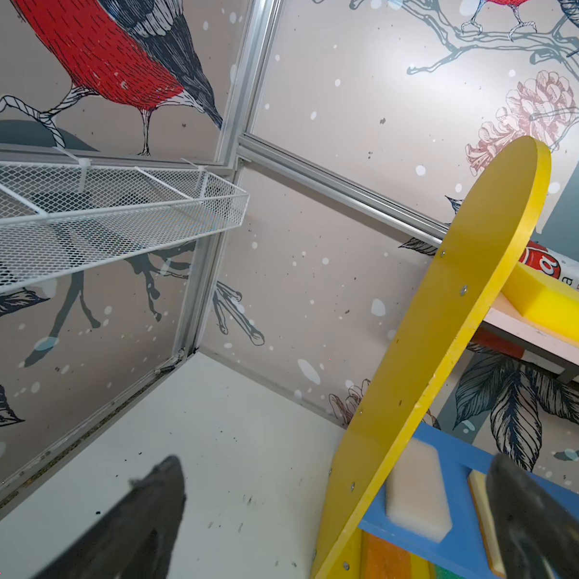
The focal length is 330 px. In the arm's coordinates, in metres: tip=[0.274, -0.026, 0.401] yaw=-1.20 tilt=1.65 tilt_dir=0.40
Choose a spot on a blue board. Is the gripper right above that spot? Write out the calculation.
Blue board: at (459, 553)
Where the gripper would land: below the image
Gap right in the image ≈ 0.259 m
Gap up in the image ≈ 0.167 m
Image right, in the arm's axes = (cos(yaw), sin(yaw)) = (cos(-1.20), sin(-1.20)) = (0.362, -0.932)
Image up, in the arm's axes = (-sin(yaw), cos(yaw)) = (0.932, 0.362)
Move = gap right × image right + gap up × image up = 0.259 × (0.362, -0.932) + 0.167 × (0.932, 0.362) = (0.249, -0.181) m
Goal = tip + move = (0.274, -0.026) + (0.249, -0.181) = (0.523, -0.207) m
Distance to move = √(0.249² + (-0.181)²) = 0.308 m
Lined up (within 0.02 m)? 0.308 ≥ 0.02, so no
